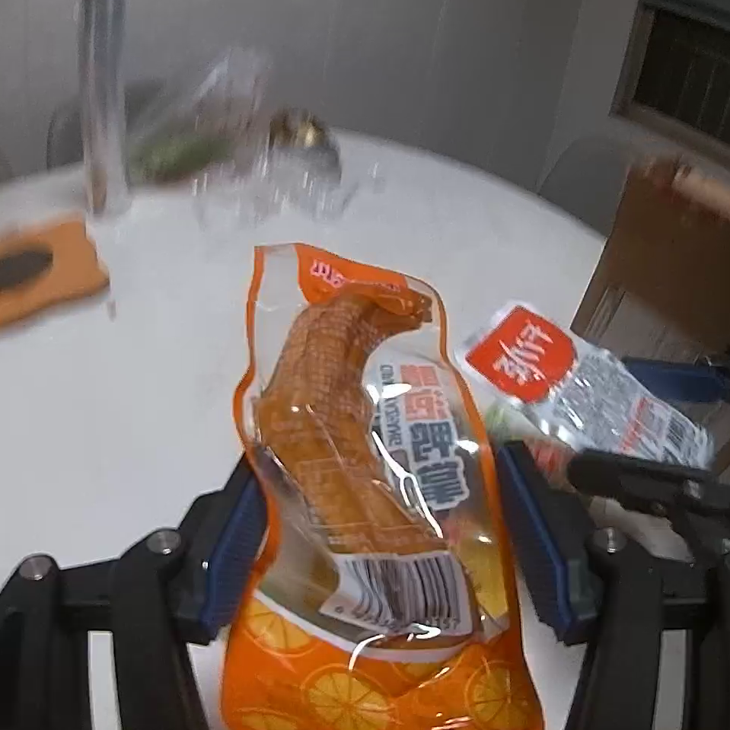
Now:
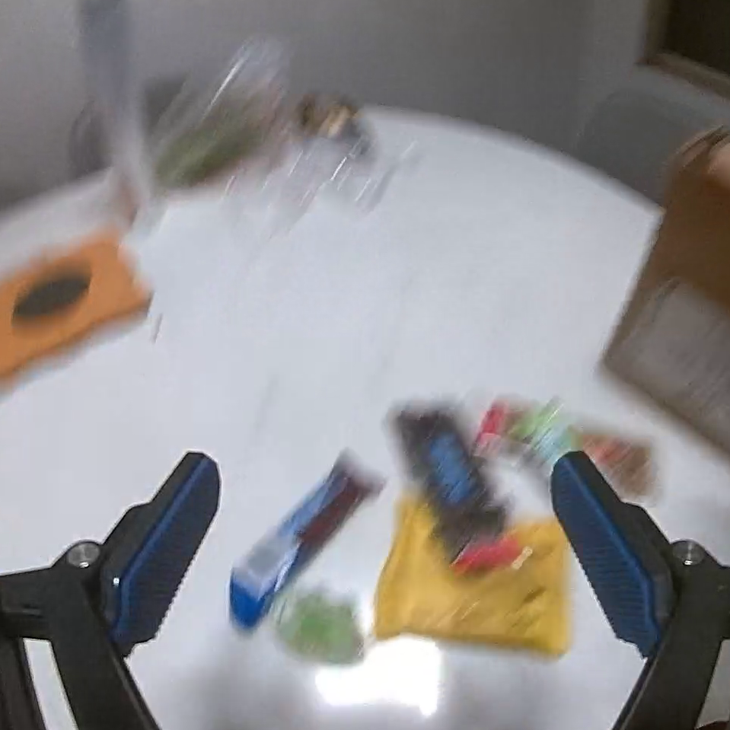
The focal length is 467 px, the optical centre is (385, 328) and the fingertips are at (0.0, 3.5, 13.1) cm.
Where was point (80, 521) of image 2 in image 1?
[16, 485]
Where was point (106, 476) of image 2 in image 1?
[46, 444]
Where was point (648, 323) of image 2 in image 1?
[596, 333]
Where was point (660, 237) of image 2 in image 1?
[610, 248]
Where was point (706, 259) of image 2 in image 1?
[656, 271]
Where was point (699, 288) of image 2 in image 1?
[647, 303]
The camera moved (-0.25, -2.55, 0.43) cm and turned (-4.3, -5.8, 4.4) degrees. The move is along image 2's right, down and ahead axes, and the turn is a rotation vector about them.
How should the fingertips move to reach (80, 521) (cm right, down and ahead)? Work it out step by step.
Match in image 1: (16, 485)
Lens distortion: significant, but it mostly cancels in the depth
Corrected for the turn = (16, 485) rotated by (4.3, 5.8, -4.4) degrees = (105, 461)
Parallax in y = 461 - 521 = -60 px
Pixels from centre = 461 - 328 = 133 px
Depth = (focal length * move down - pixels from centre * move ahead) / parallax = (467 * (-2.55) - 133 * 0.43) / (-60) = (-1190.85 - 57.19) / (-60) = -1248.04 / (-60) = 20.8 cm
Right of the camera ~ -17.5 cm
Down from the camera ~ 11.0 cm
Offset = (right, down, depth) - fingertips = (-17.5, 11.0, 20.8) - (0.0, 3.5, 13.1) = (-17.5, 7.5, 7.7) cm
Would the fingertips close on that exact spot? no
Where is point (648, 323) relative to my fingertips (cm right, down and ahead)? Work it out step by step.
Match in image 1: (596, 333)
Lens distortion: significant, but it mostly cancels in the depth
Corrected for the turn = (596, 333) rotated by (4.3, 5.8, -4.4) degrees = (655, 278)
Parallax in y = 278 - 323 = -45 px
Pixels from centre = 278 - 328 = -50 px
Depth = (focal length * move down - pixels from centre * move ahead) / parallax = (467 * (-2.55) - (-50) * 0.43) / (-45) = (-1190.85 - (-21.5)) / (-45) = -1169.35 / (-45) = 26.0 cm
Right of the camera ~ 16.5 cm
Down from the camera ~ -0.3 cm
Offset = (right, down, depth) - fingertips = (16.5, -0.3, 26.0) - (0.0, 3.5, 13.1) = (16.5, -3.8, 12.9) cm
Would the fingertips close on that exact spot? no
